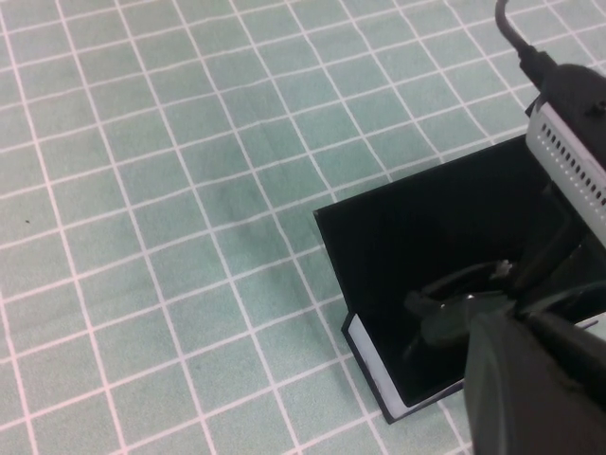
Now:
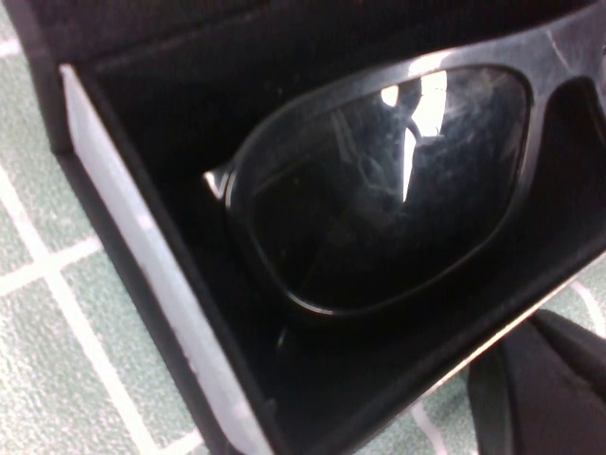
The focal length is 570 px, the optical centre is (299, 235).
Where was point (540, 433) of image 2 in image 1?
on the gripper
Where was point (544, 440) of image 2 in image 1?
on the gripper
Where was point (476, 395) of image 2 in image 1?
on the gripper
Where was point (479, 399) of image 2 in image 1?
on the gripper
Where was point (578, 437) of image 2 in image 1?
on the gripper
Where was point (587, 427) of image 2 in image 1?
on the gripper
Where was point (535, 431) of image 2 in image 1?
on the gripper
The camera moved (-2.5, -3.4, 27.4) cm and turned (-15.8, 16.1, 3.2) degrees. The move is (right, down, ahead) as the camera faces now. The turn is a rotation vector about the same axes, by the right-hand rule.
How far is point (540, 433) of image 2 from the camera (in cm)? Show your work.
Same point in image 1: it moves with the camera, so can't triangulate
Estimated depth ≈ 7.1 cm
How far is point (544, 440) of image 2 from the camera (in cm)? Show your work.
Same point in image 1: it moves with the camera, so can't triangulate
Estimated depth ≈ 7.0 cm
